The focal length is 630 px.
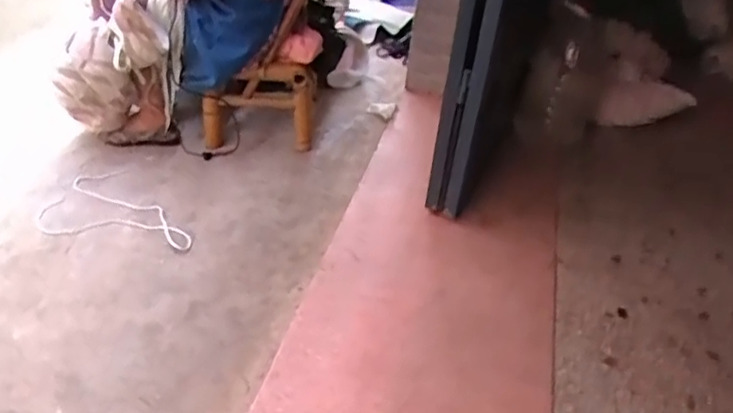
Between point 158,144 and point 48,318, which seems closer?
point 48,318

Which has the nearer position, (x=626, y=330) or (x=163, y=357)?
(x=163, y=357)

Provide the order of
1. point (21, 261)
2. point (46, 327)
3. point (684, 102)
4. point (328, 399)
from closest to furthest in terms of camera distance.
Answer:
point (328, 399), point (46, 327), point (21, 261), point (684, 102)

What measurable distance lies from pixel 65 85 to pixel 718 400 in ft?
5.392

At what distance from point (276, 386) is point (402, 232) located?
573 mm

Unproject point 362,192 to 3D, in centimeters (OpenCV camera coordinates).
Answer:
(-1.1, -3.6, 163.7)

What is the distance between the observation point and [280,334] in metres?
1.233

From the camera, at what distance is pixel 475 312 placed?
125.0 cm

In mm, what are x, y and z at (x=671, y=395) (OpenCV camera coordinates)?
(583, 362, 1209)

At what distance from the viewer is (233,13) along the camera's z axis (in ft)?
5.091

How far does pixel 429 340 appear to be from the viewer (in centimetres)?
122.1

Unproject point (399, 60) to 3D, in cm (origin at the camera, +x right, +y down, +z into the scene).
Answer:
(12.7, -55.8, 242.5)

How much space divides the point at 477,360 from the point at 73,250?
0.941 metres

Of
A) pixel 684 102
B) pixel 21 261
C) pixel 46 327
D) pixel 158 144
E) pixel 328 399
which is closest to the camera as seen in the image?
pixel 328 399

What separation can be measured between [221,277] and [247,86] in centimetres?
62.3

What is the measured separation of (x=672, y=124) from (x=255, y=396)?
1.876 m

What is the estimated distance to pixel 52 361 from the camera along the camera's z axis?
116.2cm

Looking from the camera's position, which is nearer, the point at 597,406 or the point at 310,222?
the point at 597,406

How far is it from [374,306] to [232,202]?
1.589 ft

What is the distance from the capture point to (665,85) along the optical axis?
2.281 metres

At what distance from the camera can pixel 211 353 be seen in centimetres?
118.9

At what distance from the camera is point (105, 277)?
136.1cm

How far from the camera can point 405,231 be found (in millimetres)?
1575
